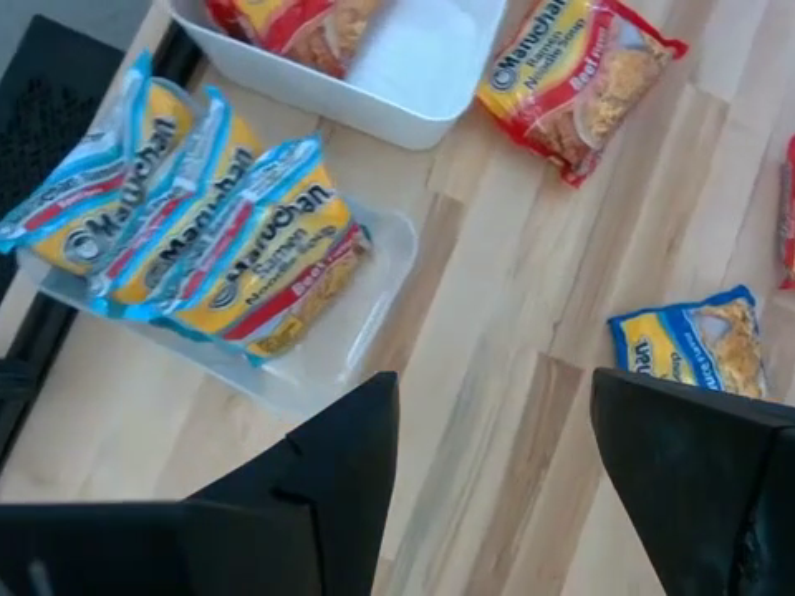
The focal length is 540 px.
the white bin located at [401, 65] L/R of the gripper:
left
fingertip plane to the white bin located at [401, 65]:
13.9 inches
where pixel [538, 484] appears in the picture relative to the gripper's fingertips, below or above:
below
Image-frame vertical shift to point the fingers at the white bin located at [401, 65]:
up
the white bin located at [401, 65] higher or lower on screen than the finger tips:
higher
